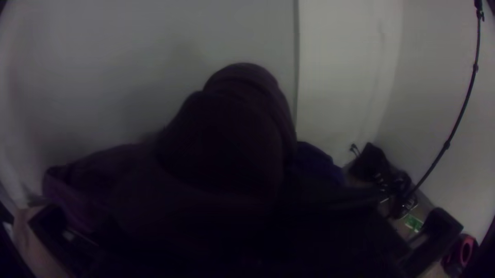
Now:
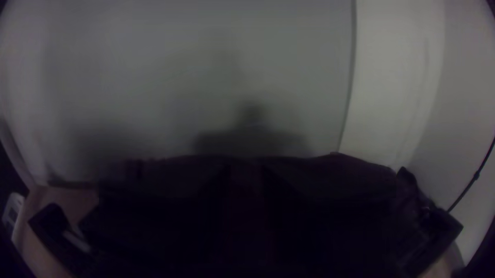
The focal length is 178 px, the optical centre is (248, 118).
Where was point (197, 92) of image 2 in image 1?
[143, 91]
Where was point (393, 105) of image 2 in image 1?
[347, 84]
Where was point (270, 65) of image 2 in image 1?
[210, 56]
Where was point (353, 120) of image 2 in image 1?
[304, 102]
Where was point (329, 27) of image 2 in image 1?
[269, 13]
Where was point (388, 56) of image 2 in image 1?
[337, 37]
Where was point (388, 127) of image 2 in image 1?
[344, 106]
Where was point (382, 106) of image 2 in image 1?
[335, 85]
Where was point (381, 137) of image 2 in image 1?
[338, 116]
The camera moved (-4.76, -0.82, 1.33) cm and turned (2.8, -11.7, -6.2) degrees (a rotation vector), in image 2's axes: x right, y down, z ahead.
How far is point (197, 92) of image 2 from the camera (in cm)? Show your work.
In image 1: (143, 91)
Lens distortion: too large to triangulate
Depth by eye: about 43.0 cm
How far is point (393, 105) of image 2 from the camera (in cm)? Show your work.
In image 1: (347, 84)
Lens distortion: too large to triangulate
Depth by eye: about 59.8 cm
